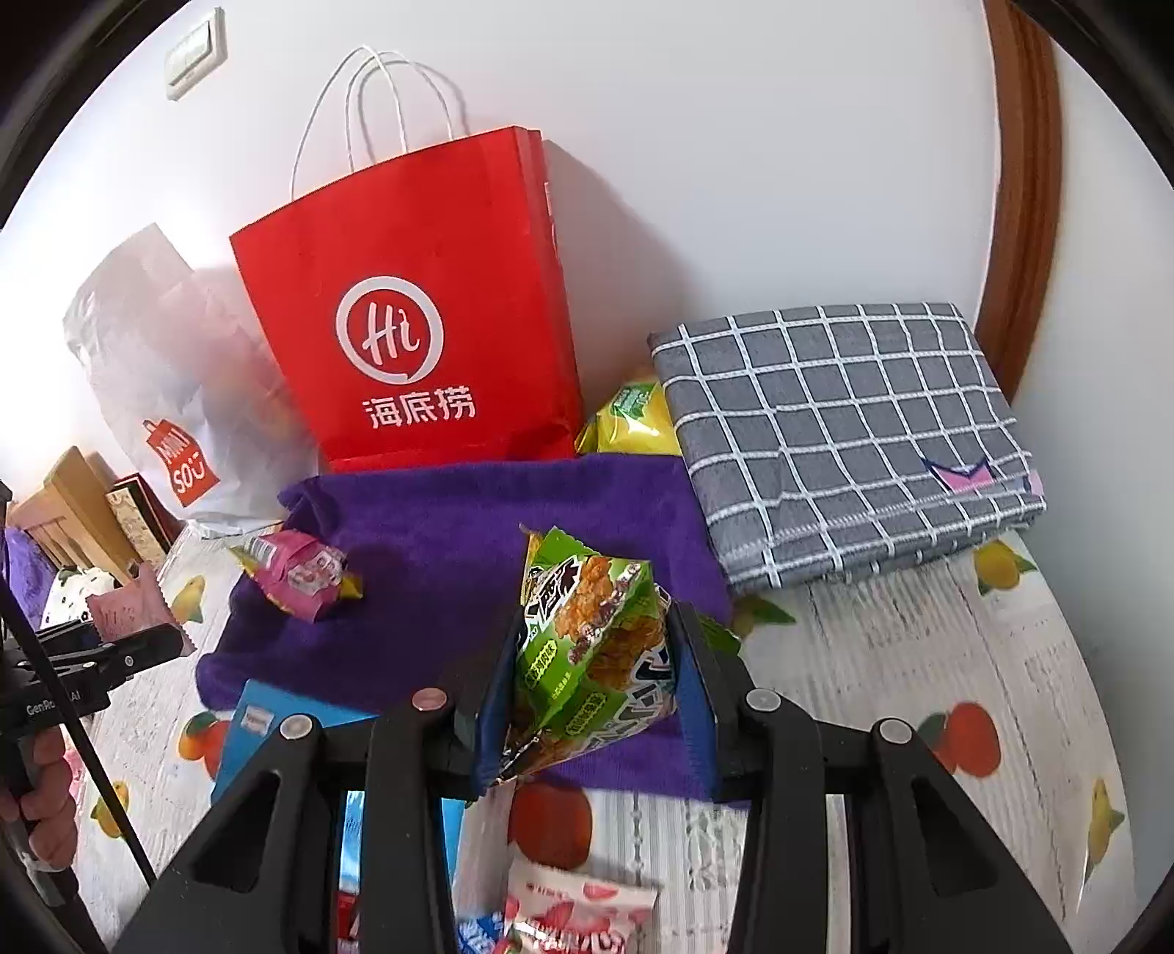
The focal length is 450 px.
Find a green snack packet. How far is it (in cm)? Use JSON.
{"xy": [588, 646], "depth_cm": 8.6}
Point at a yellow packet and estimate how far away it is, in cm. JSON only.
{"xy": [632, 419], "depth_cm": 34.4}
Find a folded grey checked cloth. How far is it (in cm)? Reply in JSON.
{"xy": [844, 434], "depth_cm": 30.9}
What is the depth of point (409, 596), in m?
0.295
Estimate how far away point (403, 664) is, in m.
0.256
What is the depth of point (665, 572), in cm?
27.8
